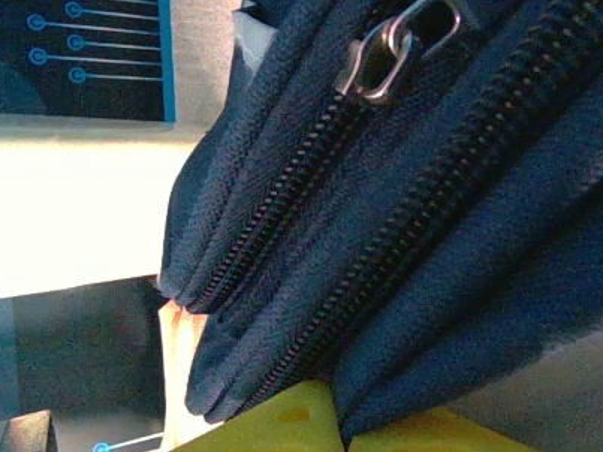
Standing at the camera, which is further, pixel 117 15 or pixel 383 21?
pixel 117 15

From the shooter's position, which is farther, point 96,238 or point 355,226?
point 96,238

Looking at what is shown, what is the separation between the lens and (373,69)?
3.10 inches

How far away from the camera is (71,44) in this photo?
66.3 cm

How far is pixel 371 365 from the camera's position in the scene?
0.08 meters

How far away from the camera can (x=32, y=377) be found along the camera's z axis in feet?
2.18

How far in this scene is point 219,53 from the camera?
537 millimetres

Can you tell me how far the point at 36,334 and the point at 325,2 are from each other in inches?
26.39

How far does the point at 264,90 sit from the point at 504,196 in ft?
0.13

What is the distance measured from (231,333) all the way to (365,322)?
0.03 meters

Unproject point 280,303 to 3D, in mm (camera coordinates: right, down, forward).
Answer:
(-3, 11, 86)

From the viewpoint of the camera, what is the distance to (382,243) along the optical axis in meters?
0.07

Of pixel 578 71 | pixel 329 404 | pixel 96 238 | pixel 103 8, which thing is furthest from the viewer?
pixel 103 8

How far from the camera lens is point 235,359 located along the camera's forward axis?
0.10 m

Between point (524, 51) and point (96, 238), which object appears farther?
point (96, 238)

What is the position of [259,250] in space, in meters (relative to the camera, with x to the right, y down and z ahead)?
(-0.007, 0.004, 0.097)

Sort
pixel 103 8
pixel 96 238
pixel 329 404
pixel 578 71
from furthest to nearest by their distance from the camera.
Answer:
pixel 103 8 → pixel 96 238 → pixel 329 404 → pixel 578 71

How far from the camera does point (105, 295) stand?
0.70 metres

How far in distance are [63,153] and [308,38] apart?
15.51 inches

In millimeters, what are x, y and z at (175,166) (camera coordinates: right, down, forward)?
(-103, -49, 488)

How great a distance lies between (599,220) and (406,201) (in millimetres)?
22

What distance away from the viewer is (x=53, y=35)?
0.65 metres

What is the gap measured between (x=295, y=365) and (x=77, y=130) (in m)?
0.42
